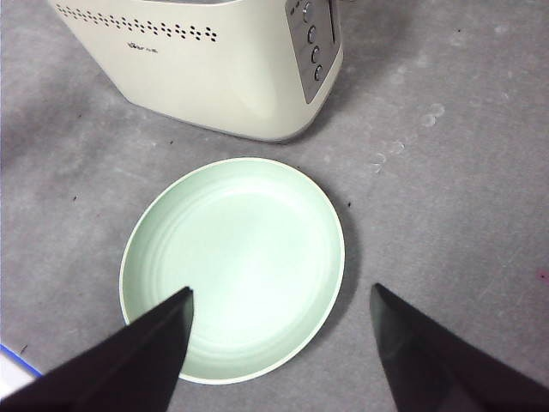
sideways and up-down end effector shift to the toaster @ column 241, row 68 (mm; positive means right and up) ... -32, 62
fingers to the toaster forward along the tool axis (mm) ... 217
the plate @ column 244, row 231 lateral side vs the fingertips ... left
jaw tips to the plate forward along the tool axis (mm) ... 224
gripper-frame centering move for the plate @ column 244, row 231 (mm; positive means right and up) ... -35, -82
